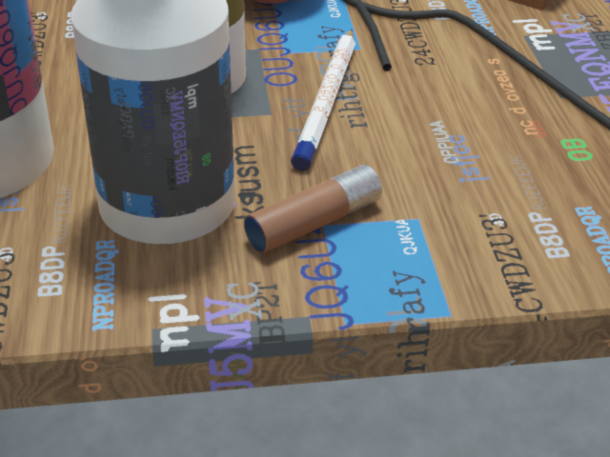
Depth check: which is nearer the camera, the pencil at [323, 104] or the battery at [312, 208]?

The battery.

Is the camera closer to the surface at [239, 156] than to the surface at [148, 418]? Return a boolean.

True

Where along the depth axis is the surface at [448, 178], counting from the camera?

~19.5 inches.

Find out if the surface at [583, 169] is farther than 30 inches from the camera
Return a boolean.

False

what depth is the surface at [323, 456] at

~56.5 inches.

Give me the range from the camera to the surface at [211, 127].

~16.8 inches.

